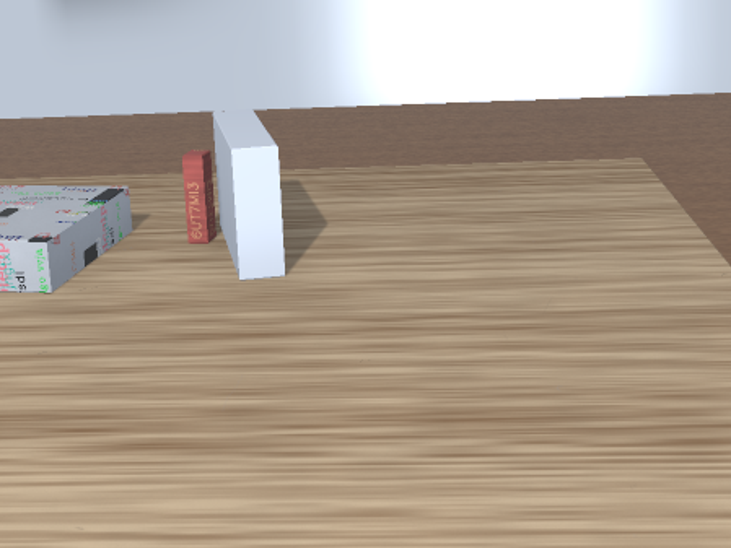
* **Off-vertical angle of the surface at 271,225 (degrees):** 0
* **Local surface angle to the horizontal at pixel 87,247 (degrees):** 90
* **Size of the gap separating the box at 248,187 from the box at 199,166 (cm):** 0.5
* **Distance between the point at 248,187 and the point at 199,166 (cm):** 9.0
